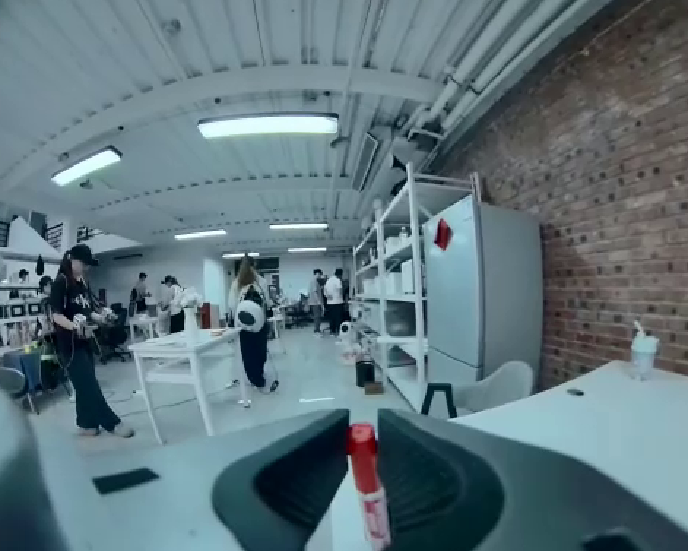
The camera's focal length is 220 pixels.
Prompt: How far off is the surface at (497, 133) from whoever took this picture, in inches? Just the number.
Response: 54.4

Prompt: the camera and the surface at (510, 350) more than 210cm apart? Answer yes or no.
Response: No.

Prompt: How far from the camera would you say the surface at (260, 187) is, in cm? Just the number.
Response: 337.1

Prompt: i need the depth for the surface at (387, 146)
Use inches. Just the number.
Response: 89.9

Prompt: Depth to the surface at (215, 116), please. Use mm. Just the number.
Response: 1906

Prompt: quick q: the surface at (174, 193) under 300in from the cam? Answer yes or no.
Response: Yes.

